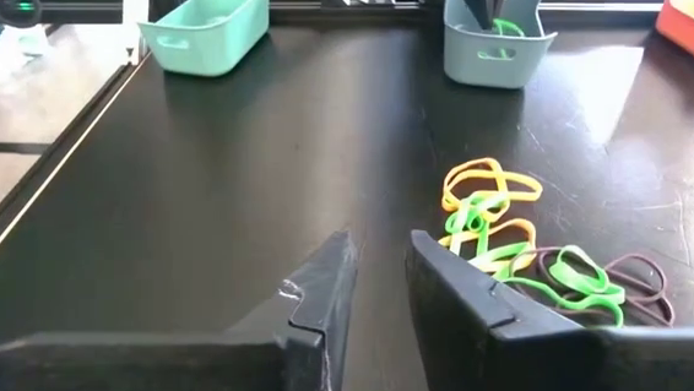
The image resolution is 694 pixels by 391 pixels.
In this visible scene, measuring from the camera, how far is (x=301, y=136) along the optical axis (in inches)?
13.88

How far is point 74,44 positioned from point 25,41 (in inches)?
10.29

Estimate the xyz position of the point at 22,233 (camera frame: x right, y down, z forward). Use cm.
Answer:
(-22.7, 2.7, 28.0)

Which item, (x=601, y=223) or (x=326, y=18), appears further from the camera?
(x=326, y=18)

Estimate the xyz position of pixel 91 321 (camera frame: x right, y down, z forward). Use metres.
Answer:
(-0.148, 0.073, 0.233)

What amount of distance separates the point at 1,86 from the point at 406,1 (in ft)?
8.01

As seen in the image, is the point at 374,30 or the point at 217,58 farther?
the point at 374,30

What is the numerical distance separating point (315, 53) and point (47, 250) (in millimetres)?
326

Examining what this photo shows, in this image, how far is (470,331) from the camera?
6.6cm

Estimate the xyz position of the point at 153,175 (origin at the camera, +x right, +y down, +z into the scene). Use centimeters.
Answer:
(-15.4, -1.6, 32.0)

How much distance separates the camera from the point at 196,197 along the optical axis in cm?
30.3

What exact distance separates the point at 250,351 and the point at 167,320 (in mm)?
228

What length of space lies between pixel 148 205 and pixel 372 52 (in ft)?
0.98

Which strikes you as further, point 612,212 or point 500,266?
point 612,212

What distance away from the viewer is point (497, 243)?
0.27 m

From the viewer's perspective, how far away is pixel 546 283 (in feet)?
0.81

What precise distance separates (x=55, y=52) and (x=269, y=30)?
8.340ft

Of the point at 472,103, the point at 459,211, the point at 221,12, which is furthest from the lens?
the point at 221,12

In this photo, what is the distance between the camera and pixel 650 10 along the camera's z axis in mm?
503

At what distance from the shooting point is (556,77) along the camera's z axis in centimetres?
42.0

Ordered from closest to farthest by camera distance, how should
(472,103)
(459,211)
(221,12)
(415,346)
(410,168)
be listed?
(415,346)
(459,211)
(410,168)
(472,103)
(221,12)

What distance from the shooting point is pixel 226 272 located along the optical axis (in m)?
0.26

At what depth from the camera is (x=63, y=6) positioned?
53.7cm
